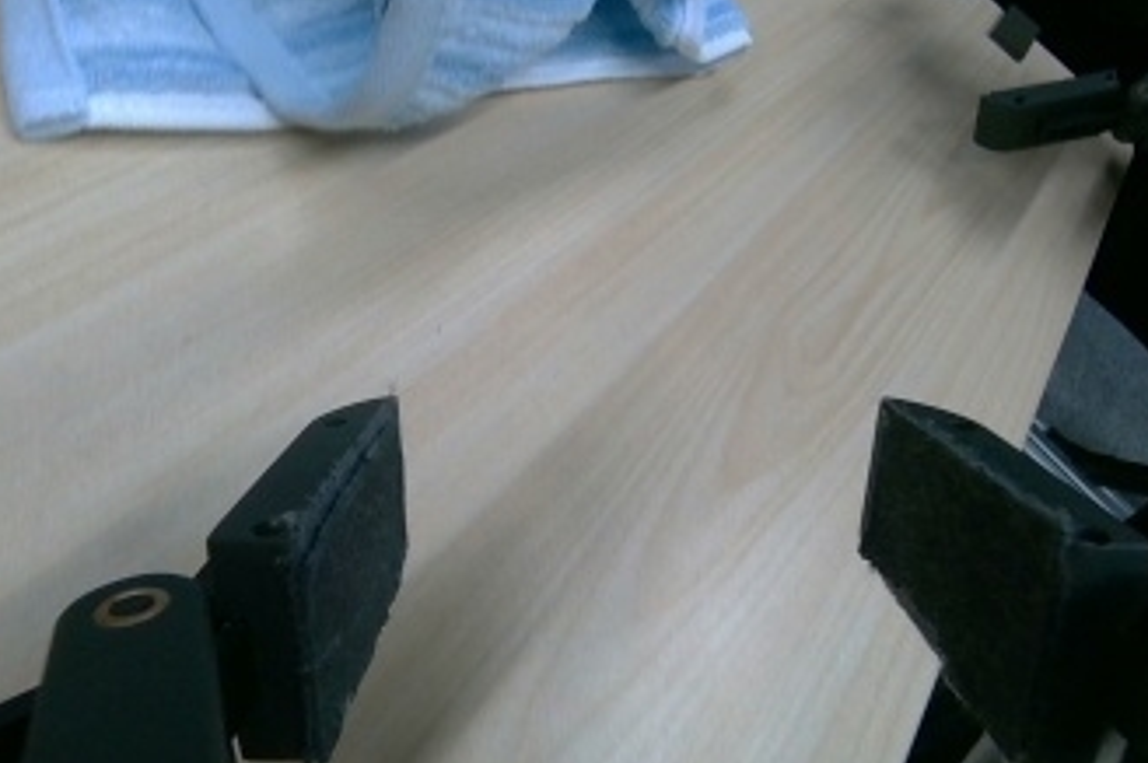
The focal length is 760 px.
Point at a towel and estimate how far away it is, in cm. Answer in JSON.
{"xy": [134, 57], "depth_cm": 16.2}
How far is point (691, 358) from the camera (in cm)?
20.0
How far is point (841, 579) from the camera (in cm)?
18.8
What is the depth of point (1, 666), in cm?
11.5
